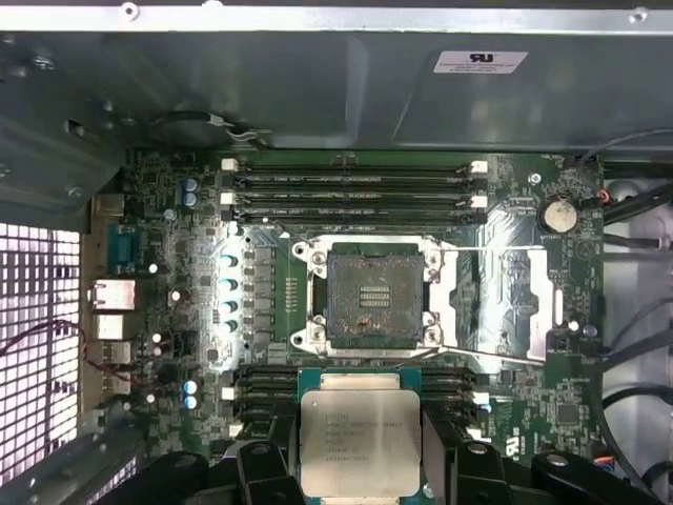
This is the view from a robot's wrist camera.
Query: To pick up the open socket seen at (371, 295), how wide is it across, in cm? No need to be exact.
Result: About 9 cm, judging by the image.
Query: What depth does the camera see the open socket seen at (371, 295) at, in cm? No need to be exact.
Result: Roughly 26 cm.
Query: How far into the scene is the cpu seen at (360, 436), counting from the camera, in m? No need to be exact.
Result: It's about 0.15 m away.
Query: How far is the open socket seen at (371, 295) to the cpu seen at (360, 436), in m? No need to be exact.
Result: That's roughly 0.12 m.
